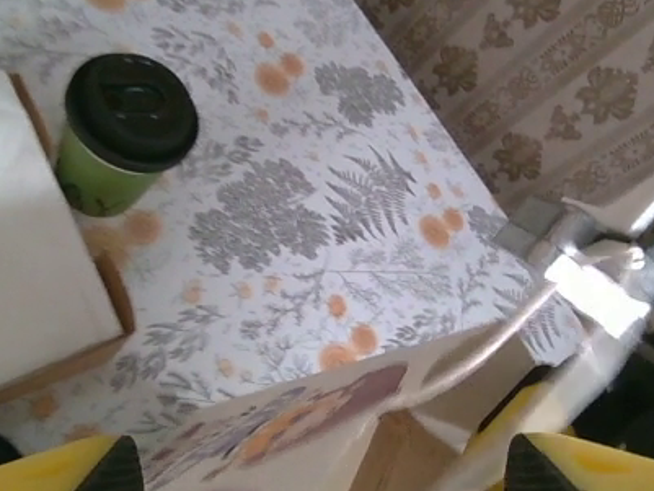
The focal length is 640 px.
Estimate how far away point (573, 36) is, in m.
0.725
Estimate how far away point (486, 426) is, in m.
0.239
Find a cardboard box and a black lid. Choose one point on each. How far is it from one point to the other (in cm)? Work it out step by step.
Cardboard box: pixel (95, 356), depth ≈ 40.9 cm
Black lid: pixel (131, 108), depth ≈ 40.5 cm
Gap across the image ≈ 16.1 cm
Depth gap = 40.9 − 40.5 = 0.4 cm
Straight-line distance = √(gap across the image² + depth gap²) = √(16.1² + 0.4²) = 16.1 cm
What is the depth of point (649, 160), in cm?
71.4
